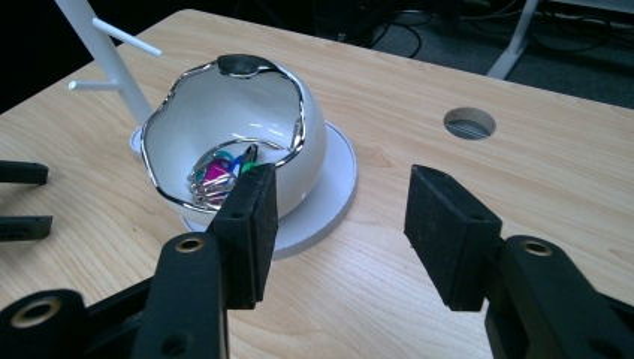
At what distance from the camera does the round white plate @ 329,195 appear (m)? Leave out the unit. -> 0.276
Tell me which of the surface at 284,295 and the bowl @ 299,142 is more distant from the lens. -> surface at 284,295
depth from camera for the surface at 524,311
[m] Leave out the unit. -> 0.057
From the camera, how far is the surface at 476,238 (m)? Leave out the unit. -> 0.073
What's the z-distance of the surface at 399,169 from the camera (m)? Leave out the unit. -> 0.302
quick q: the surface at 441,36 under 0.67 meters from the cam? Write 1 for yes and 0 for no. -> 0
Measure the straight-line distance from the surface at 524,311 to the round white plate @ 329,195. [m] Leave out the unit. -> 0.220
